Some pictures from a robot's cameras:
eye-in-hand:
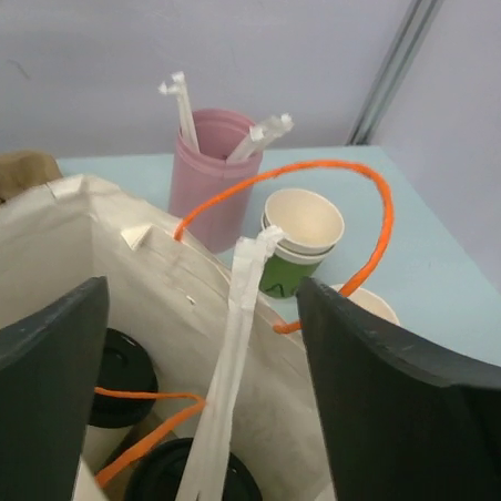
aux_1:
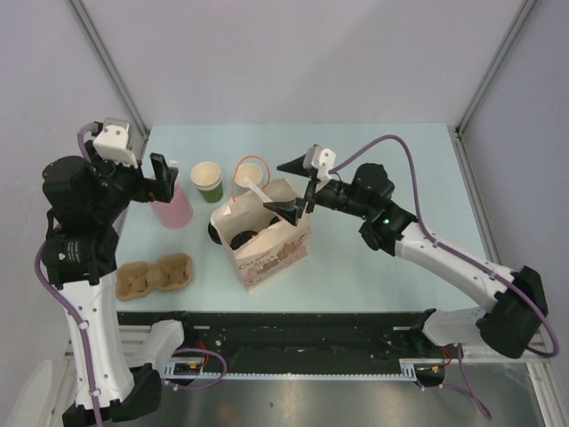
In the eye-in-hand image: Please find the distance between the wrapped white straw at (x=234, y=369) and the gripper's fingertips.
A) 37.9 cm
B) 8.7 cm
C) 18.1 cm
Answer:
B) 8.7 cm
